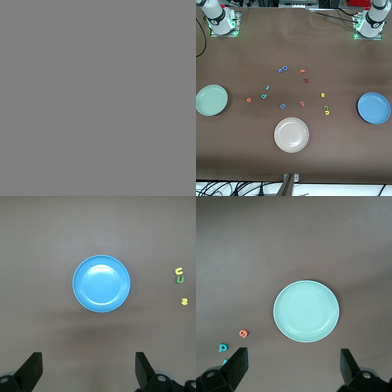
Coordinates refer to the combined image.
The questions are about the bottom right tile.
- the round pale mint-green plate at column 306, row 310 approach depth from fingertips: 33.3 centimeters.
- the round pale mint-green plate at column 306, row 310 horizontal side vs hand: Right.
